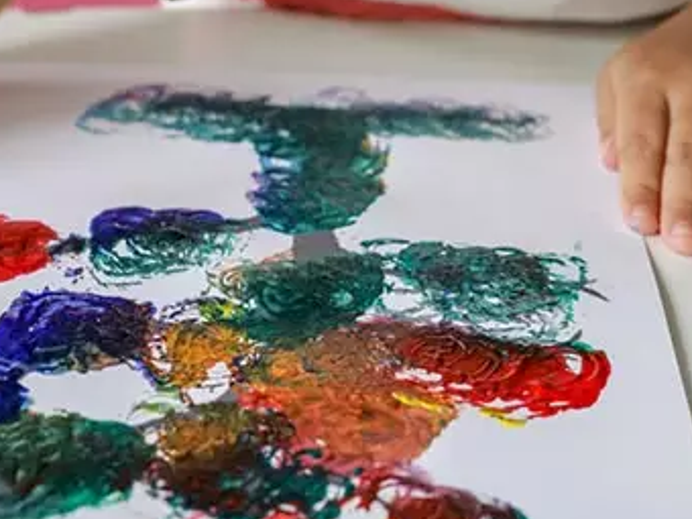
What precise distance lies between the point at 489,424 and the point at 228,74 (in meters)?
0.28

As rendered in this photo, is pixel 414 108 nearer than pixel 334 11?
Yes

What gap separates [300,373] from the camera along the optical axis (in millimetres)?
410

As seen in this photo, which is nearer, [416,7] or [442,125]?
[442,125]

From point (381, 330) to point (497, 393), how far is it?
1.8 inches

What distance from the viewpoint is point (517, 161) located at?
54cm

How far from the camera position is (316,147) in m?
0.55

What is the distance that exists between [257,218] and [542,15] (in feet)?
0.87

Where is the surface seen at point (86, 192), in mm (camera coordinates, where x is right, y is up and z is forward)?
(-94, 24, 518)

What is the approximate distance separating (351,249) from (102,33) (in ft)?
0.80

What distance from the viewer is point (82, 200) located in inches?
20.2

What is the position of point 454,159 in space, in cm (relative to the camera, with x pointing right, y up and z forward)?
(4, 4, 54)

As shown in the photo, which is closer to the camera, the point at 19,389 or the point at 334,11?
the point at 19,389

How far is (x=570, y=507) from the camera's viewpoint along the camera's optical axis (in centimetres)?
36

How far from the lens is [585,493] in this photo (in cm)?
36

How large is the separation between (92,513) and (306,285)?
4.8 inches

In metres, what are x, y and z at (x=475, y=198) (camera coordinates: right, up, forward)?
(0.05, 0.02, 0.51)

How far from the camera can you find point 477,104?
590mm

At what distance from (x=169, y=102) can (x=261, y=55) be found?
0.07 metres

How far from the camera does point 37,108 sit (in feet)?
1.92

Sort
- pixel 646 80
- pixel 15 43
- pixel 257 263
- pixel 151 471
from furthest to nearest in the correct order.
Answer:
pixel 15 43 > pixel 646 80 > pixel 257 263 > pixel 151 471

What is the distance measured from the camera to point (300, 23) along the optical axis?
685 mm

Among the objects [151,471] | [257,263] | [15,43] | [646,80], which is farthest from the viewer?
[15,43]
